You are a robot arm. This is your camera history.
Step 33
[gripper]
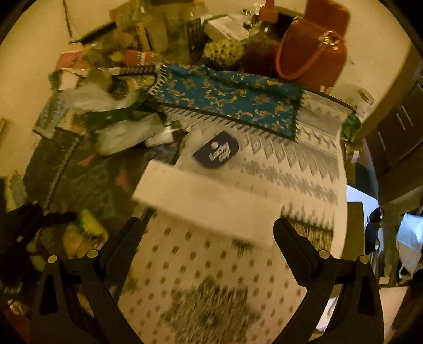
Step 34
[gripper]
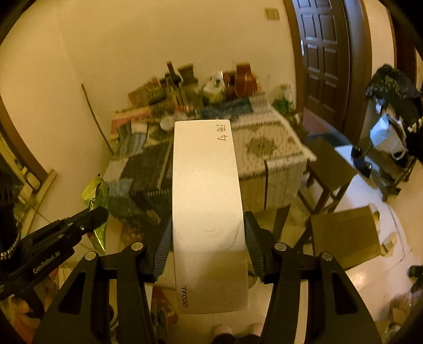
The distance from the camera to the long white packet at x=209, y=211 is 4.4 in.
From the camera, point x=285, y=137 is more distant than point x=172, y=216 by 14.0 in.
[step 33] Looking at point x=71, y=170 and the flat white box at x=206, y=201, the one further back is point x=71, y=170.
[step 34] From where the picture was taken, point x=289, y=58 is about 28.8 in away.
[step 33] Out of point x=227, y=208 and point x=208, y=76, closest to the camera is point x=227, y=208.
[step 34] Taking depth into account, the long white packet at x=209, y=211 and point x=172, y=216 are 1.0 in apart.
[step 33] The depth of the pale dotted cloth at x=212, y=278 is 5.5 in.
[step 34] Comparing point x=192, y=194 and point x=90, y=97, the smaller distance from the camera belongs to point x=192, y=194.
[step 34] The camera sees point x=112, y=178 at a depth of 22.2 in.
